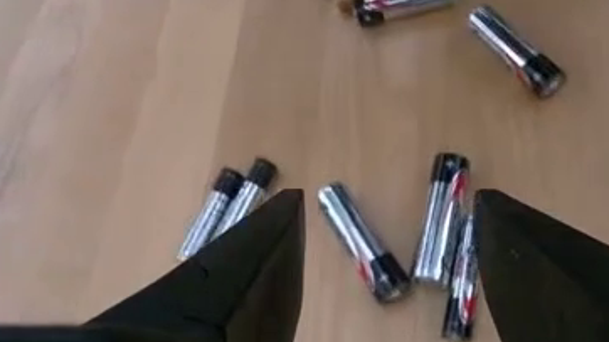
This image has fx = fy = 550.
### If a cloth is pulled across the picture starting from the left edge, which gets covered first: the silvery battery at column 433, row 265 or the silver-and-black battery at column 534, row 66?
The silvery battery.

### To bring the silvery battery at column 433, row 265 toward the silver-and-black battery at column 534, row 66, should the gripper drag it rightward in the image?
Yes.

